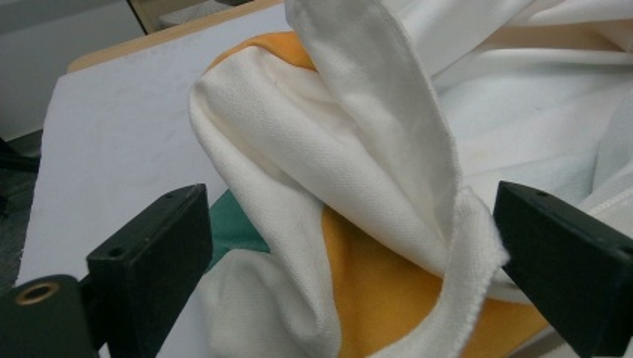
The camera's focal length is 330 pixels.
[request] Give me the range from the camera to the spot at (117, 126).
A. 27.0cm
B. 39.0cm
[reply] A. 27.0cm
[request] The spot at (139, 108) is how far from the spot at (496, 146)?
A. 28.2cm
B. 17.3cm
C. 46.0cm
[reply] A. 28.2cm
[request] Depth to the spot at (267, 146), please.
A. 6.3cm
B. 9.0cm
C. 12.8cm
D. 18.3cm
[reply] C. 12.8cm
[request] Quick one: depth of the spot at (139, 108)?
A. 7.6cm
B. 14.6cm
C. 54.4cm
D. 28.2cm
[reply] D. 28.2cm
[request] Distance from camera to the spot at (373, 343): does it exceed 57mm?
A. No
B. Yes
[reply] B. Yes
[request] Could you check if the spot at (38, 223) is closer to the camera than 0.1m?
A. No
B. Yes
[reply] A. No
